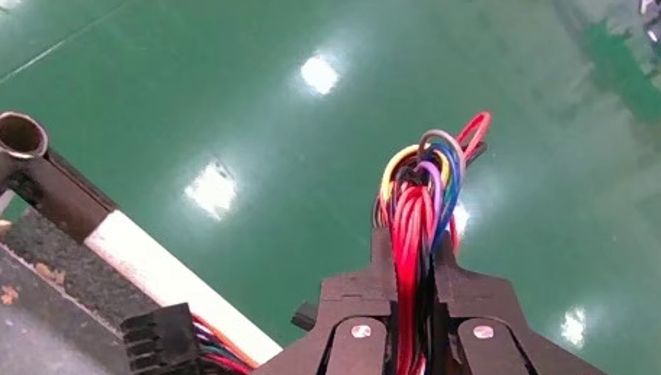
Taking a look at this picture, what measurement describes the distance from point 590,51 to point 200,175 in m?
3.224

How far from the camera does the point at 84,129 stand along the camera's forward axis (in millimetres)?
1463

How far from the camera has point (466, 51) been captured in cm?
283.9

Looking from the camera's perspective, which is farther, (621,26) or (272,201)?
(621,26)

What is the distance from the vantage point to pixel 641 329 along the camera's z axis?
110.18 inches

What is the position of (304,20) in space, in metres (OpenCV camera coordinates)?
(-0.082, -0.550, 2.168)

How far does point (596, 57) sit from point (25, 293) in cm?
422.1

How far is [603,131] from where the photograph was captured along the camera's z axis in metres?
3.554

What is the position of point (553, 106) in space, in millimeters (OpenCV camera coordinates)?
(1150, -415, 3226)

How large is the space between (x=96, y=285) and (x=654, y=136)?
14.417 ft

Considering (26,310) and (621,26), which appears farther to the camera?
(621,26)

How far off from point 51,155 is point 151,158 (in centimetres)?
119.4

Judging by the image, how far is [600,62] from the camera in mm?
4052

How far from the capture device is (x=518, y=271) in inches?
93.96

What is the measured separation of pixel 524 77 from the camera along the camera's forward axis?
3.134 meters

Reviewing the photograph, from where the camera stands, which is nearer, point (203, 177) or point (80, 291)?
point (80, 291)

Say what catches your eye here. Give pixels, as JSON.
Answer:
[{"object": "wires", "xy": [418, 213]}]

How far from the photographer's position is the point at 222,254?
1.525 metres
